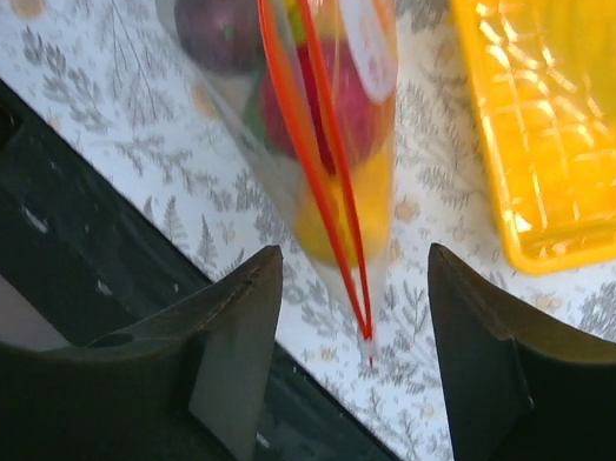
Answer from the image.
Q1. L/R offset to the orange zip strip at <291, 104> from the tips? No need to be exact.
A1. left 1 inch

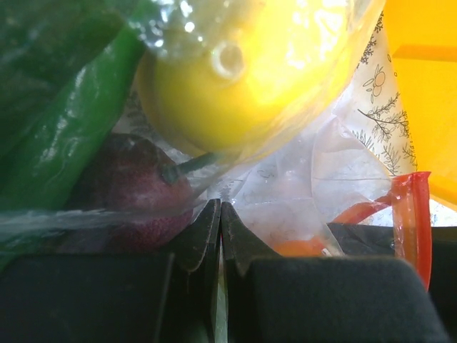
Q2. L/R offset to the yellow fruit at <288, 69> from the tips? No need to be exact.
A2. right 1 inch

